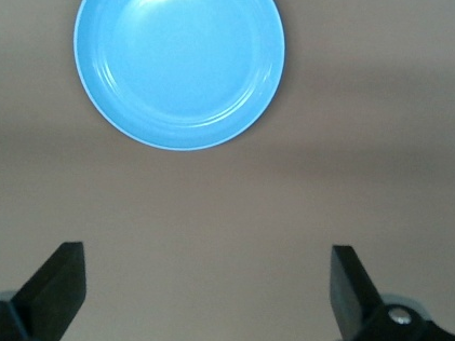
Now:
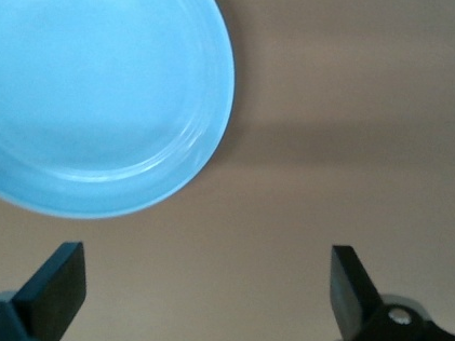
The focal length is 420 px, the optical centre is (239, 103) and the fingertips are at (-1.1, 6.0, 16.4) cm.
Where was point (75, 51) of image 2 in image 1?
[180, 37]
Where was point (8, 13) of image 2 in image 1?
[142, 10]
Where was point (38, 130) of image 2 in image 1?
[147, 89]
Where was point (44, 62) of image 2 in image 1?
[159, 43]
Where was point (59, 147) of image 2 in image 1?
[158, 103]
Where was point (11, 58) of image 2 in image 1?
[138, 39]
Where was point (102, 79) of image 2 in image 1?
[195, 57]
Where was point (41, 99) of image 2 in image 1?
[153, 68]
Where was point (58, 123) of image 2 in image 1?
[161, 86]
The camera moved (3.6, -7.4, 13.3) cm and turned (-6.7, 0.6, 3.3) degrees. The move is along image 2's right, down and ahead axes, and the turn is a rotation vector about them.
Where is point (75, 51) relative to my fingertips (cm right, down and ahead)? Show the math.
Match in image 1: (180, 37)
Lens distortion: small
Corrected for the turn = (180, 37) rotated by (6.7, -0.6, -3.3) degrees = (169, -11)
Parallax in x = 169 - 75 = 94 px
Pixels from centre = 169 - 239 = -70 px
Depth = (focal length · move right - pixels from centre · move ahead) / parallax = (420 · 3.6 - (-70) · 13.3) / 94 = (1512 - (-931)) / 94 = 2443 / 94 = 26.0 cm
Right of the camera = (x - centre x) · depth / focal length = (75 - 239) · 26.0 / 420 = -10.2 cm
Down from the camera = (y - centre y) · depth / focal length = (51 - 103) · 26.0 / 420 = -3.2 cm
From the fingertips = (right, down, depth) - fingertips = (-10.2, -3.2, 26.0) - (-1.1, 6.0, 16.4) = (-9.1, -9.2, 9.6) cm
Is that point where the fingertips would close? no
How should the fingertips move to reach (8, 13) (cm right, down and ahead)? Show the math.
Match in image 1: (142, 10)
Lens distortion: small
Corrected for the turn = (142, 10) rotated by (6.7, -0.6, -3.3) degrees = (127, -37)
Parallax in x = 127 - 8 = 119 px
Pixels from centre = 127 - 239 = -112 px
Depth = (focal length · move right - pixels from centre · move ahead) / parallax = (420 · 3.6 - (-112) · 13.3) / 119 = (1512 - (-1489.6)) / 119 = 3001.6 / 119 = 25.2 cm
Right of the camera ≈ -14.0 cm
Down from the camera ≈ -5.5 cm
From the fingertips = (right, down, depth) - fingertips = (-14.0, -5.5, 25.2) - (-1.1, 6.0, 16.4) = (-12.9, -11.5, 8.8) cm
Is that point where the fingertips would close? no
